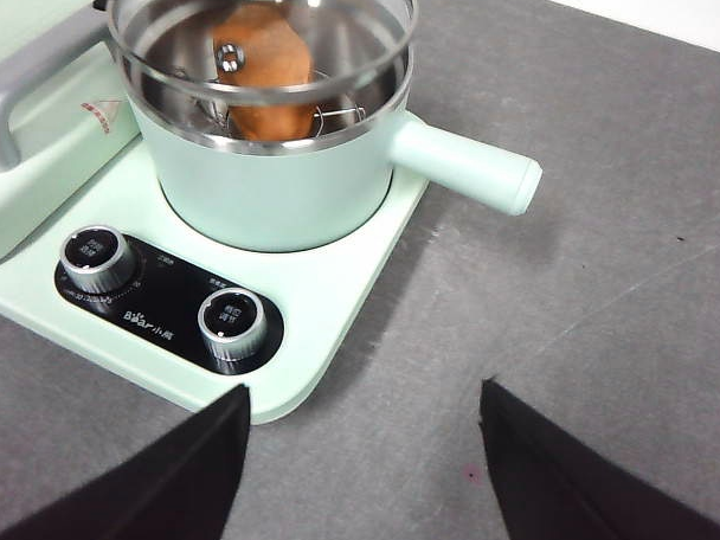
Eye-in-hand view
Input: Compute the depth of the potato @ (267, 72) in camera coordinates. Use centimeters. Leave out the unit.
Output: 27.4
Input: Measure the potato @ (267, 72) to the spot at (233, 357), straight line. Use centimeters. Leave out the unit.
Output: 14.7
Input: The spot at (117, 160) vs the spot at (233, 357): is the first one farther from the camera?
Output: Yep.
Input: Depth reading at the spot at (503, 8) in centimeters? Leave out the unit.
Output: 60.2
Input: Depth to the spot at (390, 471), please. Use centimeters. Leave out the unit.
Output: 30.9
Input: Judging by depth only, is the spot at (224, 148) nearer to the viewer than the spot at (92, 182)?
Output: Yep.
